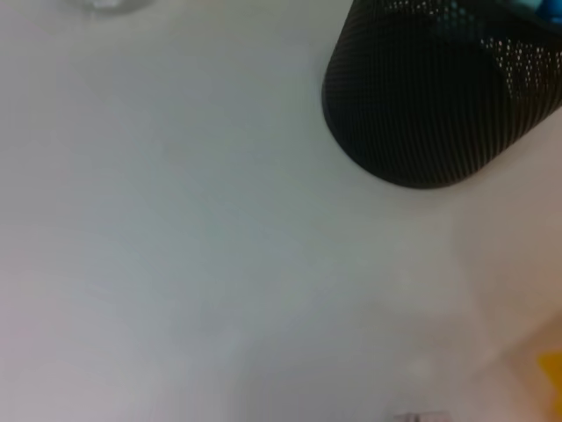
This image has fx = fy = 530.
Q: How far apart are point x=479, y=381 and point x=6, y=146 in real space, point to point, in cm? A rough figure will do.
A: 19cm
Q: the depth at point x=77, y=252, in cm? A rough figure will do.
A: 19cm
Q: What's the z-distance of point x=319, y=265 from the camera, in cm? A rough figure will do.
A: 20cm
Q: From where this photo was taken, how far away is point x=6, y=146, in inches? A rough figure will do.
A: 8in
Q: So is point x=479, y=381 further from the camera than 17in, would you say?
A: nope
